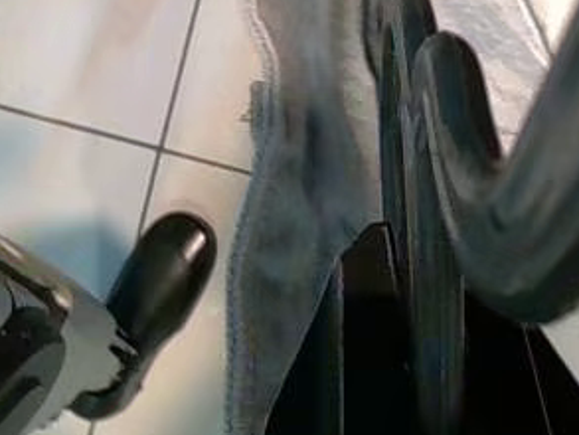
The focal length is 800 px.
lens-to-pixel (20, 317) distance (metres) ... 0.361
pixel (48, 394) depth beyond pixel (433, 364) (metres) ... 0.333
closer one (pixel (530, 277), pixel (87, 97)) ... pixel (530, 277)
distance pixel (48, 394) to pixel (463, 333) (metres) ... 0.366
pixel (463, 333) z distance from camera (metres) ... 0.075
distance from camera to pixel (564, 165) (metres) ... 0.068
